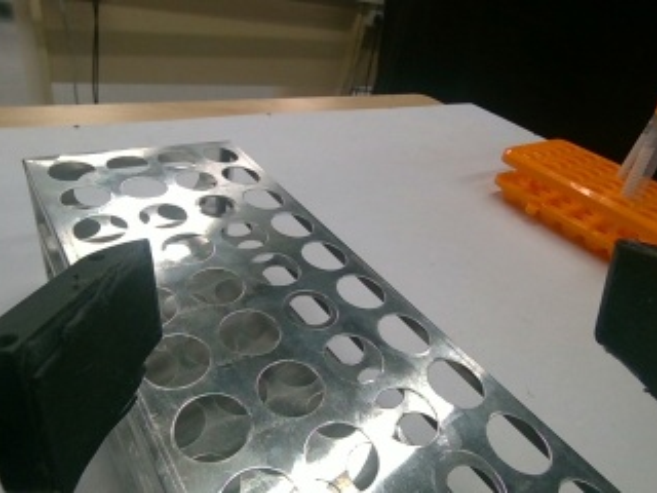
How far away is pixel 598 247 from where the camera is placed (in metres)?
0.386

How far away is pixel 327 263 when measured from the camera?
17.8 cm

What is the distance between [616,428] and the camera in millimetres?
234

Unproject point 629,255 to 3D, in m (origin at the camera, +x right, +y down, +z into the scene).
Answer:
(0.058, 0.002, 0.084)

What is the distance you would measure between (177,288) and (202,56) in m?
1.637

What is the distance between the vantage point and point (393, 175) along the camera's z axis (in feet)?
1.453

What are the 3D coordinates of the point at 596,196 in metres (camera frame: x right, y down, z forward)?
(0.226, -0.042, 0.372)

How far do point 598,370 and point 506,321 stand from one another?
5.9 centimetres

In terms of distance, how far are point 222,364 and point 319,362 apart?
0.029 meters

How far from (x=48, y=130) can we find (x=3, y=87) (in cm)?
219.0

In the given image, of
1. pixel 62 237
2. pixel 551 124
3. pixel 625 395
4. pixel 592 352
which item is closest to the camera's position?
pixel 62 237

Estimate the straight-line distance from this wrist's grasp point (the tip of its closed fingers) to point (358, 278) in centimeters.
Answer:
6.5

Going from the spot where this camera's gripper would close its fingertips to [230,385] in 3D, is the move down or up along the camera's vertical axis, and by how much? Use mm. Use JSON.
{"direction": "down", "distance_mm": 36}

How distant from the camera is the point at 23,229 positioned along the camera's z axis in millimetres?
268

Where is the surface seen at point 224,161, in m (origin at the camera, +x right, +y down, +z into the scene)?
(-0.056, -0.046, 0.242)

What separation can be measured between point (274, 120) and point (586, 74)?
101.7cm

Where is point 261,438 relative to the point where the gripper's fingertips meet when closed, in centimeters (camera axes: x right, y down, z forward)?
(-2.7, 4.7, 0.1)

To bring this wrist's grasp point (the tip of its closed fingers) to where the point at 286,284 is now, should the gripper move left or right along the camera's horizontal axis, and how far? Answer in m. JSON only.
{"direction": "left", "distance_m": 0.026}

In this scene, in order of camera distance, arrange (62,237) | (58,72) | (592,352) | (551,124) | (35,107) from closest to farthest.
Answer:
(62,237), (592,352), (35,107), (551,124), (58,72)

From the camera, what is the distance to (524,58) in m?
1.283

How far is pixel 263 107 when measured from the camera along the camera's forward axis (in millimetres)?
584

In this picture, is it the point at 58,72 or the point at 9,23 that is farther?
the point at 9,23

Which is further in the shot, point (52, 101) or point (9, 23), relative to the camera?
point (9, 23)

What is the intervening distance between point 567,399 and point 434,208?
0.201 m

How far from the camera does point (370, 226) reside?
0.353 metres

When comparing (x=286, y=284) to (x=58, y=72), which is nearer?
(x=286, y=284)

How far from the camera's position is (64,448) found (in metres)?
0.061
